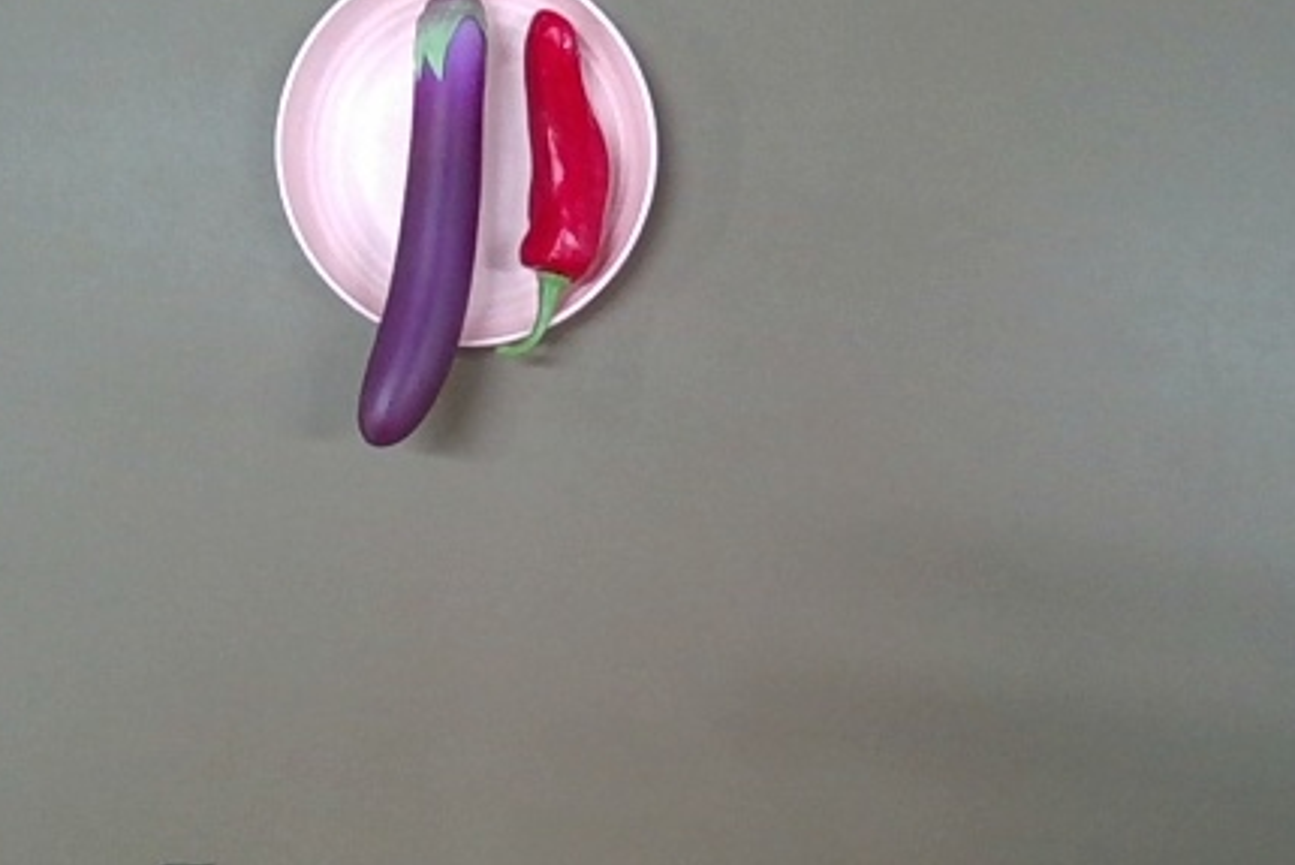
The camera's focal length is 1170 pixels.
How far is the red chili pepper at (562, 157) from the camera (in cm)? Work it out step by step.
Actual size ≈ 14.9 cm
Edge pixels: (550, 324), (573, 29)
Size in the image = √((573 - 550)² + (324 - 29)²) = 296 px
Distance = focal length × actual size / size in the image = 1170 × 14.9 / 296 = 58.9 cm
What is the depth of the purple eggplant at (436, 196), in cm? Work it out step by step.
Actual size ≈ 3.7 cm
Edge pixels: (404, 191), (478, 203)
Size in the image = √((478 - 404)² + (203 - 191)²) = 75 px
Distance = focal length × actual size / size in the image = 1170 × 3.7 / 75 = 57.7 cm
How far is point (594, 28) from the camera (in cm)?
59.7
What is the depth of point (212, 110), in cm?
62.5
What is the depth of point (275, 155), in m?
0.628
